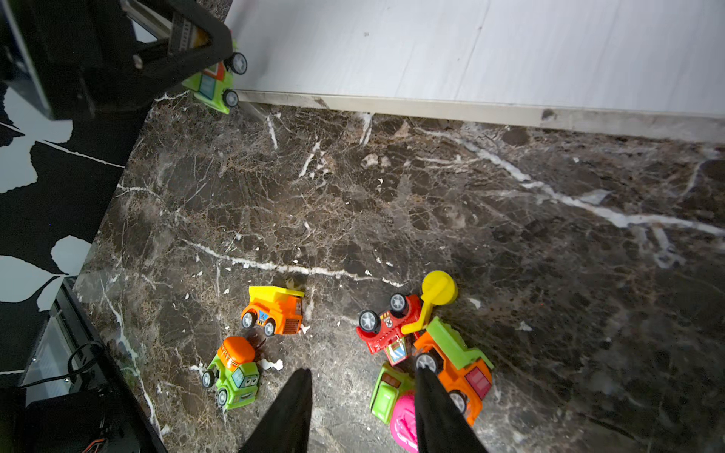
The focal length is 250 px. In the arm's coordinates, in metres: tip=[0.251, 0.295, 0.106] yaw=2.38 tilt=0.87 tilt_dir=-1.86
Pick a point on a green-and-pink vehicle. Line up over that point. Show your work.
Green-and-pink vehicle: at (388, 396)
Spot straight below the gripper: (415, 352)
Gap right in the image ≈ -0.015 m
Gap up in the image ≈ -0.023 m
Image right, in the arm's axes = (cos(yaw), sin(yaw)) = (cos(2.38), sin(2.38)) = (-0.724, 0.690)
Image up, in the arm's axes = (-sin(yaw), cos(yaw)) = (-0.690, -0.724)
Move = gap right × image right + gap up × image up = -0.015 × (-0.724, 0.690) + (-0.023) × (-0.690, -0.724) = (0.027, 0.006) m
Goal = tip + move = (0.251, 0.295) + (0.027, 0.006) = (0.278, 0.301) m
Distance to move = √(0.027² + 0.006²) = 0.028 m
Lined up to begin with (within 0.02 m)? 0.028 ≥ 0.02, so no
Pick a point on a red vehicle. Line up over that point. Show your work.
Red vehicle: at (386, 325)
Spot straight below the gripper: (415, 352)
Gap right in the image ≈ -0.017 m
Gap up in the image ≈ 0.015 m
Image right, in the arm's axes = (cos(yaw), sin(yaw)) = (cos(2.38), sin(2.38)) = (-0.724, 0.690)
Image up, in the arm's axes = (-sin(yaw), cos(yaw)) = (-0.690, -0.724)
Move = gap right × image right + gap up × image up = -0.017 × (-0.724, 0.690) + 0.015 × (-0.690, -0.724) = (0.002, -0.023) m
Goal = tip + move = (0.251, 0.295) + (0.002, -0.023) = (0.253, 0.272) m
Distance to move = √(0.002² + (-0.023)²) = 0.023 m
Lined up to begin with (within 0.02 m)? 0.023 ≥ 0.02, so no
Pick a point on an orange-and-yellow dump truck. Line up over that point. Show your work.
Orange-and-yellow dump truck: at (275, 310)
Spot straight below the gripper: (415, 352)
Gap right in the image ≈ -0.113 m
Gap up in the image ≈ 0.023 m
Image right, in the arm's axes = (cos(yaw), sin(yaw)) = (cos(2.38), sin(2.38)) = (-0.724, 0.690)
Image up, in the arm's axes = (-sin(yaw), cos(yaw)) = (-0.690, -0.724)
Move = gap right × image right + gap up × image up = -0.113 × (-0.724, 0.690) + 0.023 × (-0.690, -0.724) = (0.066, -0.095) m
Goal = tip + move = (0.251, 0.295) + (0.066, -0.095) = (0.317, 0.200) m
Distance to move = √(0.066² + (-0.095)²) = 0.116 m
Lined up to begin with (within 0.02 m)? 0.116 ≥ 0.02, so no
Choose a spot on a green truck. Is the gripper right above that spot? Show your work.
Green truck: at (212, 84)
Spot straight below the gripper: (415, 352)
Gap right in the image ≈ -0.120 m
Gap up in the image ≈ 0.173 m
Image right, in the arm's axes = (cos(yaw), sin(yaw)) = (cos(2.38), sin(2.38)) = (-0.724, 0.690)
Image up, in the arm's axes = (-sin(yaw), cos(yaw)) = (-0.690, -0.724)
Move = gap right × image right + gap up × image up = -0.120 × (-0.724, 0.690) + 0.173 × (-0.690, -0.724) = (-0.032, -0.208) m
Goal = tip + move = (0.251, 0.295) + (-0.032, -0.208) = (0.219, 0.087) m
Distance to move = √((-0.032)² + (-0.208)²) = 0.210 m
Lined up (within 0.02 m)? 0.210 ≥ 0.02, so no
